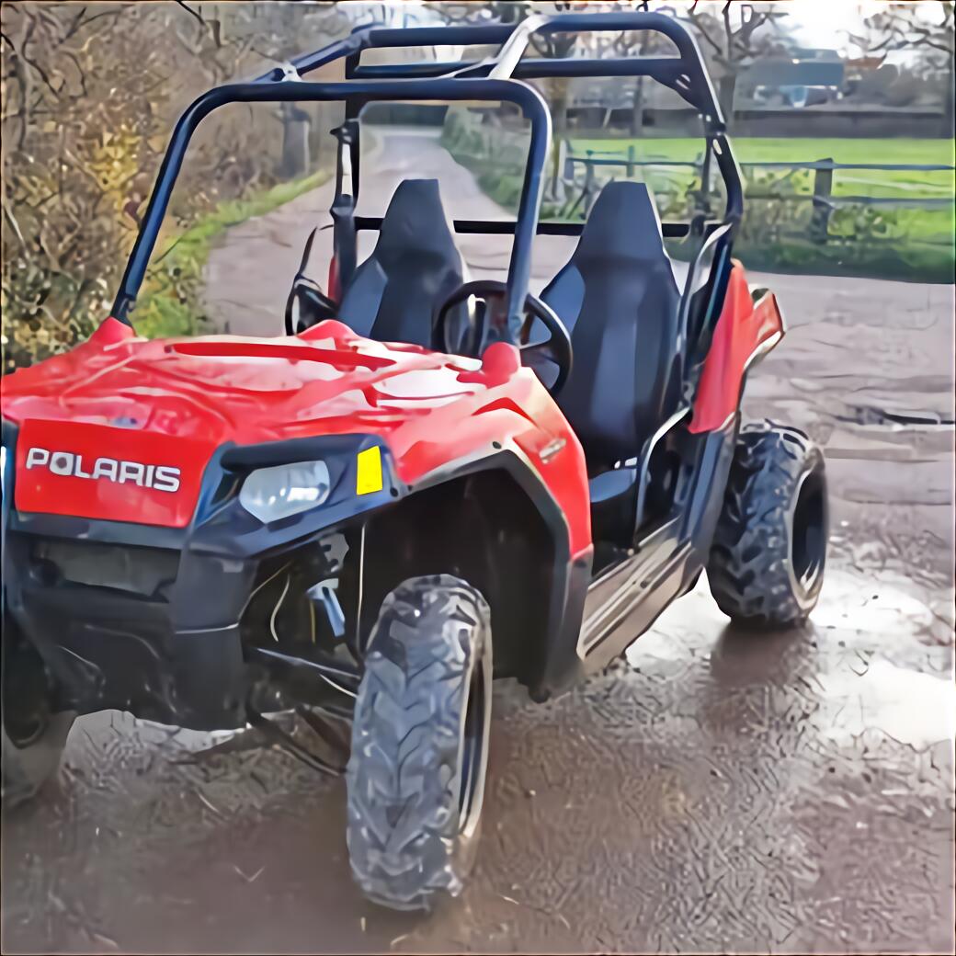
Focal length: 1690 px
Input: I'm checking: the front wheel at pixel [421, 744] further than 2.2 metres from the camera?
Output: yes
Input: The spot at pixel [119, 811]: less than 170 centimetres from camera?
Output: no
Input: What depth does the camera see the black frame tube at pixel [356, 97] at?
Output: It's roughly 382.5 centimetres from the lens.
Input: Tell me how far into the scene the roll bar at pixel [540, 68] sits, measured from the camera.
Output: About 442.4 centimetres.
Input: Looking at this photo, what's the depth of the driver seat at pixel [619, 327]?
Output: About 471.0 centimetres.
